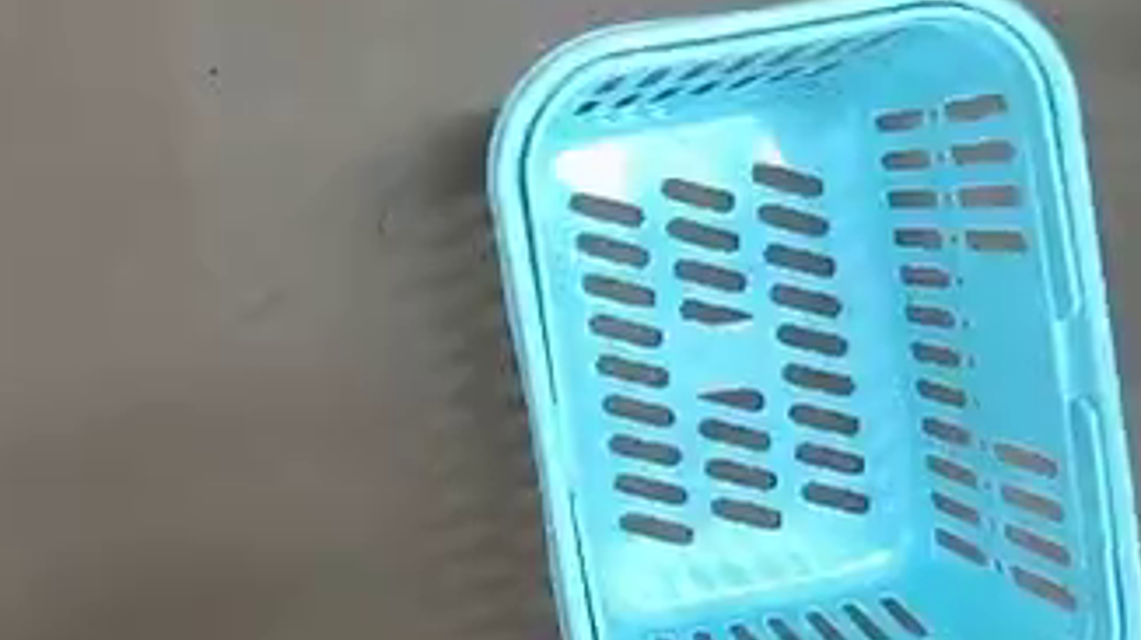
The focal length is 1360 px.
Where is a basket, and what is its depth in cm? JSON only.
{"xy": [803, 253], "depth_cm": 59.9}
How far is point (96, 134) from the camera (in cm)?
59.3
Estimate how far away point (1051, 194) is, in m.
0.458
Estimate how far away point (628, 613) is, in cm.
61.1
